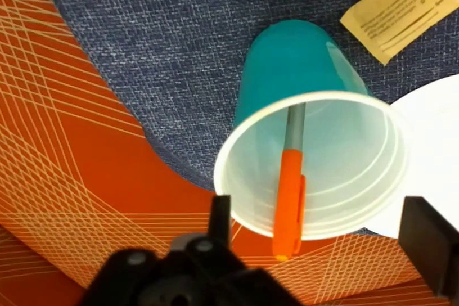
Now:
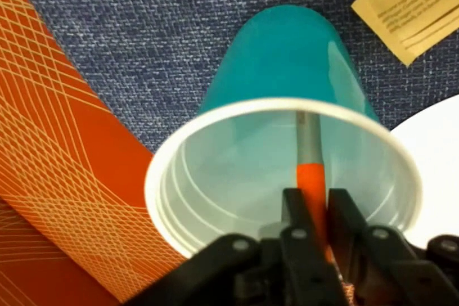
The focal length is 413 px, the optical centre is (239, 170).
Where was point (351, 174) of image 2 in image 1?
[355, 151]
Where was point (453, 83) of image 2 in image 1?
[420, 76]
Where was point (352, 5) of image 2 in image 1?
[340, 20]
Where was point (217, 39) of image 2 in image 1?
[230, 51]
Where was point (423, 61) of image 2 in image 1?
[396, 60]
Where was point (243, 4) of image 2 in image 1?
[252, 22]
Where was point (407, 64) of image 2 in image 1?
[384, 63]
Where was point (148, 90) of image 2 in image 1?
[171, 97]
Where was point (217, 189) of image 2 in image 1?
[253, 171]
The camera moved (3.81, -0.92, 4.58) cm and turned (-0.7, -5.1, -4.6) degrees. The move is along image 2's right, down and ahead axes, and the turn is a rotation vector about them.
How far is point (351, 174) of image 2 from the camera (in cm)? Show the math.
Match in image 1: (355, 151)
Lens distortion: small
With the camera's turn undone = (355, 151) rotated by (0.7, 5.1, 4.6) degrees = (397, 156)
Disparity in x = 397 - 351 = 46 px
Pixels from centre = 397 - 239 = 158 px
Depth = (focal length * move right - pixels from centre * move ahead) / disparity = (413 * 3.81 - 158 * 4.58) / 46 = (1573.53 - 723.64) / 46 = 849.89 / 46 = 18.5 cm
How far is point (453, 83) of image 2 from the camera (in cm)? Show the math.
Match in image 1: (420, 76)
Lens distortion: small
With the camera's turn undone = (420, 76) rotated by (0.7, 5.1, 4.6) degrees = (474, 83)
Disparity in x = 474 - 453 = 21 px
Pixels from centre = 474 - 239 = 235 px
Depth = (focal length * move right - pixels from centre * move ahead) / disparity = (413 * 3.81 - 235 * 4.58) / 21 = (1573.53 - 1076.3) / 21 = 497.23 / 21 = 23.7 cm
